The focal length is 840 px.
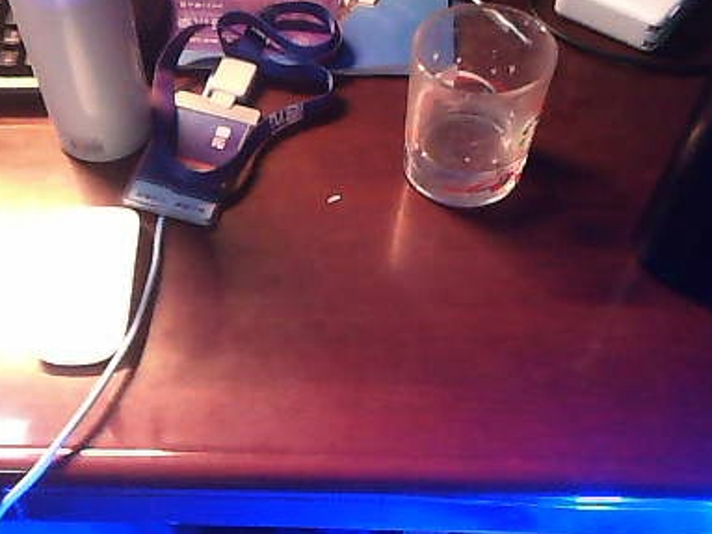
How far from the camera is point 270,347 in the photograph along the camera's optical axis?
45.6 centimetres

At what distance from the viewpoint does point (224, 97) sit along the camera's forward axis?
0.561m

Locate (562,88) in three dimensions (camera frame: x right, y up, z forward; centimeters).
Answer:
(13.8, 11.9, 59.3)

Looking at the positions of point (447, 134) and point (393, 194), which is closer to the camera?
point (447, 134)

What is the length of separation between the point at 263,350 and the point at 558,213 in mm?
202

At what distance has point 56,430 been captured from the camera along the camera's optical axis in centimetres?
41.9

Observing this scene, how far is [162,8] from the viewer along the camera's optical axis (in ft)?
2.000

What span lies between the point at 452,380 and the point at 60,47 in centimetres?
27.9

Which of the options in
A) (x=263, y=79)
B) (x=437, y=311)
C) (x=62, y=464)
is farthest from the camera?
(x=263, y=79)

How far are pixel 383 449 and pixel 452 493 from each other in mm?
40

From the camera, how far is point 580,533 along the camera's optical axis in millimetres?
438

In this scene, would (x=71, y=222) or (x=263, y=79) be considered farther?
(x=263, y=79)

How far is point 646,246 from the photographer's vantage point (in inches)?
19.66

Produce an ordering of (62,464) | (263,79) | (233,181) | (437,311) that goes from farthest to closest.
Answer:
(263,79) → (233,181) → (437,311) → (62,464)

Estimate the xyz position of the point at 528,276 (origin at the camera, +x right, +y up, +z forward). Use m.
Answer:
(0.099, -0.006, 0.495)

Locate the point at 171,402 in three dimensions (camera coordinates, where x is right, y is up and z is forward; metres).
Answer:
(-0.096, -0.071, 0.432)

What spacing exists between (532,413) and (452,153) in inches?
6.01

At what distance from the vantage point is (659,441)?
0.435 meters

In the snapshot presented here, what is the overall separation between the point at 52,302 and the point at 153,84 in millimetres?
177

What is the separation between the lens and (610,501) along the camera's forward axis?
1.378ft

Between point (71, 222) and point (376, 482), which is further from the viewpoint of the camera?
point (71, 222)

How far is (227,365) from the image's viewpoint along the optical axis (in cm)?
44.7

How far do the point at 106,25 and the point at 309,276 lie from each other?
0.177 metres
